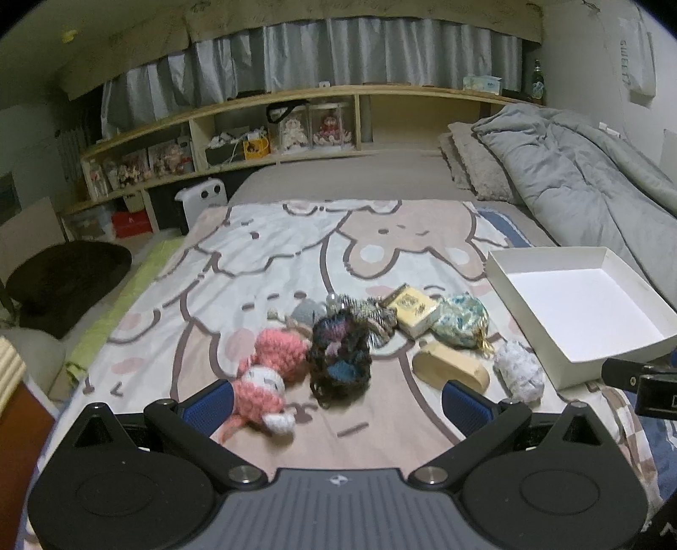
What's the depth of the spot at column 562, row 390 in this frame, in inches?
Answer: 12.0 in
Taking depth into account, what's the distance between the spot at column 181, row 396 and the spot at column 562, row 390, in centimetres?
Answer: 45.1 cm
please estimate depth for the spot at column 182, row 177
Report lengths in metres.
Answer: 1.190 m
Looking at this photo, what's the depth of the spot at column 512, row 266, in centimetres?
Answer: 49.7 cm
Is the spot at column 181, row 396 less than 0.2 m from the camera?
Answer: No
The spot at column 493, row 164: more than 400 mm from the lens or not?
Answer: Yes
